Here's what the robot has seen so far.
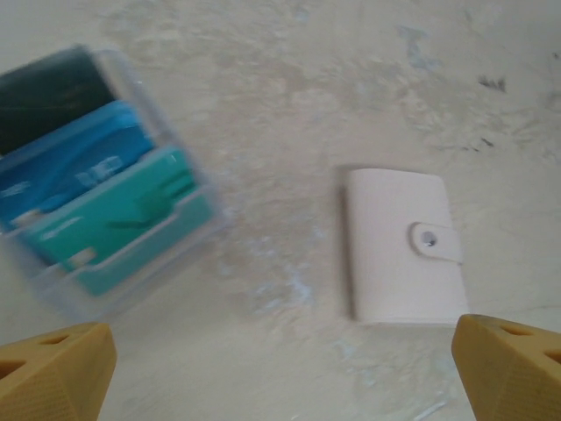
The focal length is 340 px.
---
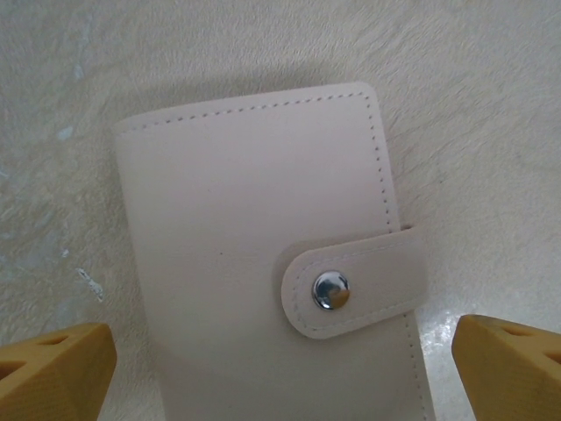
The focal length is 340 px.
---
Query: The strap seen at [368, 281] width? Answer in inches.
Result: 0.9
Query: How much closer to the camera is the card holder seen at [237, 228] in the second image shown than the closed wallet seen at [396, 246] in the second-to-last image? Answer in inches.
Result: 5.7
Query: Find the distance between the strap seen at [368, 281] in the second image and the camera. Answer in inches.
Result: 3.4
